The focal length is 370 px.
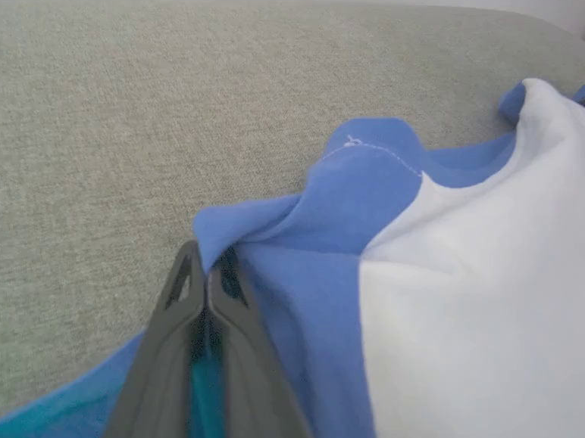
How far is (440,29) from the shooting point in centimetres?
35.0

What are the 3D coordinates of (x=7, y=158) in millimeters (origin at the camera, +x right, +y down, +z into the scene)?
(-111, -23, 127)

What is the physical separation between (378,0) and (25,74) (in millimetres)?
504

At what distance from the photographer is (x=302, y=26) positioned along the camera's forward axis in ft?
0.935

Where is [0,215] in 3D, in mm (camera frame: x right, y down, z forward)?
(-100, -1, 112)

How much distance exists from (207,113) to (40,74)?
0.289 ft

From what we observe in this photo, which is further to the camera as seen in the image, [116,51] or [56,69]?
[116,51]

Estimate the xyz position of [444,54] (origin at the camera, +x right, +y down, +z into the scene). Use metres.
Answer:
(0.117, -0.130, 0.312)

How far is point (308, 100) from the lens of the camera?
0.212 m

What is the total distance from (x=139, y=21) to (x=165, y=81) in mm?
75

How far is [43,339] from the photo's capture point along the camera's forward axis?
0.315ft

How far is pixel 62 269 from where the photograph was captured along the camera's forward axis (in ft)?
0.357

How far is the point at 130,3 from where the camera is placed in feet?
0.786

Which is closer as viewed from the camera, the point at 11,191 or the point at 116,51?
the point at 11,191

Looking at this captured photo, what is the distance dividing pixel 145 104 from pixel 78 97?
32mm

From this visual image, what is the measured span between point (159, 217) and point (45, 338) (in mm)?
54

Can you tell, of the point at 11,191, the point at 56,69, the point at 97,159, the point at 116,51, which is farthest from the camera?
the point at 116,51

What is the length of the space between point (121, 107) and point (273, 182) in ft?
0.267

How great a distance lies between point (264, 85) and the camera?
21.2 centimetres

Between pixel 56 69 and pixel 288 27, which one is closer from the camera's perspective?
pixel 56 69

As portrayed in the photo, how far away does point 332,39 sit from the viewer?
281mm

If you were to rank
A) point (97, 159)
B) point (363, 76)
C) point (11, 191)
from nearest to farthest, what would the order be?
point (11, 191) → point (97, 159) → point (363, 76)

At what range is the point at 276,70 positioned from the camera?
0.227 metres
